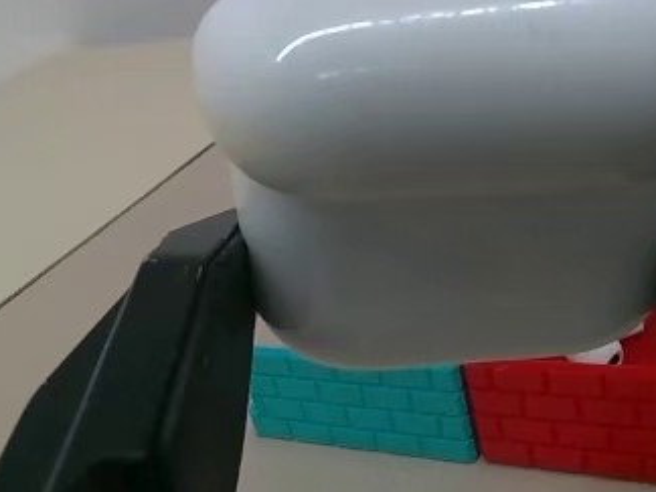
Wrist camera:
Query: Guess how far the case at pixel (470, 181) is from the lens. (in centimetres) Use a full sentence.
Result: The case at pixel (470, 181) lies at roughly 7.5 centimeters from the camera.
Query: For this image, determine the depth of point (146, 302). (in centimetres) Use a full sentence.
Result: The estimated depth of point (146, 302) from the camera is 7.5 centimeters.
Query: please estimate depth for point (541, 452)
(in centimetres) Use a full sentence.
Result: Looking through the camera, point (541, 452) is about 20.8 centimeters away.
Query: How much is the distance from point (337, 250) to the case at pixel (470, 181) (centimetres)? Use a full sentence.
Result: The straight-line distance between point (337, 250) and the case at pixel (470, 181) is 1.8 centimeters.
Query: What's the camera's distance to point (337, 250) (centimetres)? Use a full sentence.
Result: Looking through the camera, point (337, 250) is about 8.6 centimeters away.
